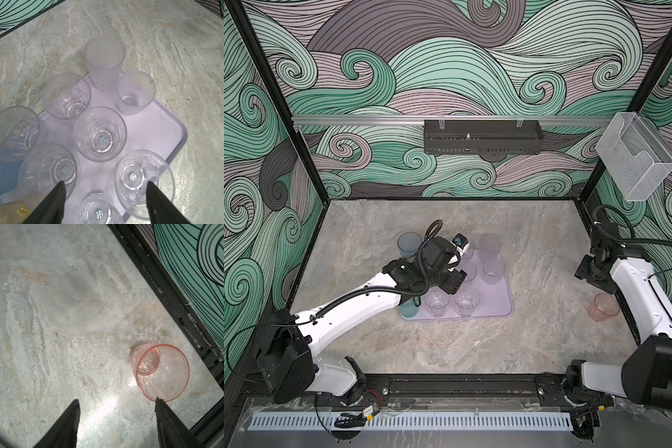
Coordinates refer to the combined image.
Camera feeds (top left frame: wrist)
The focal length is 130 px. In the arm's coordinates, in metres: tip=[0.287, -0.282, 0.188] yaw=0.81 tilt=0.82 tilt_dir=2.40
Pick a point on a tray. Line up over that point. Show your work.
Tray: at (171, 132)
Where the gripper would land: (106, 173)
Gap right in the image ≈ 0.150 m
Gap up in the image ≈ 0.080 m
Image right, in the arm's axes = (cos(yaw), sin(yaw)) = (cos(0.81), sin(0.81)) = (0.689, 0.724)
Image up, in the arm's axes = (-sin(yaw), cos(yaw)) = (-0.724, 0.689)
Move = gap right · image right + gap up · image up = 0.150 · (0.689, 0.724) + 0.080 · (-0.724, 0.689) = (0.045, 0.164) m
Goal = tip + move = (0.287, -0.282) + (0.045, 0.164) = (0.332, -0.118) m
Length of the move = √(0.045² + 0.164²) = 0.170 m
Lined up already (within 0.02 m)? 0.170 ≥ 0.02, so no
